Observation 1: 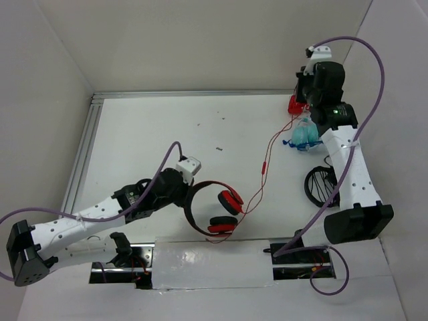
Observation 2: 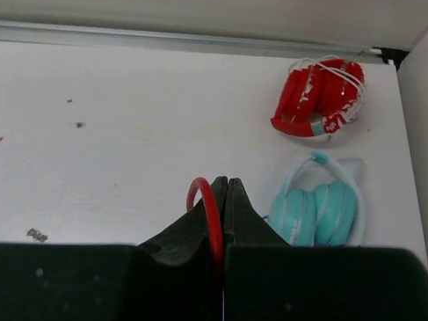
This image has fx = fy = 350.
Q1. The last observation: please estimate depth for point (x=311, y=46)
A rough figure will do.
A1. about 60 cm

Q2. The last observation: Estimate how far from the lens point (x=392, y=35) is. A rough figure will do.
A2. about 56 cm

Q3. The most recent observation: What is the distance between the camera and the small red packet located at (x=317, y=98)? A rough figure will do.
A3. about 48 cm

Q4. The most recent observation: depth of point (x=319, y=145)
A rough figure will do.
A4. about 53 cm

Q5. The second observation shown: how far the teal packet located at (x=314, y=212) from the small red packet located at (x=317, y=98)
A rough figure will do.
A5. about 16 cm

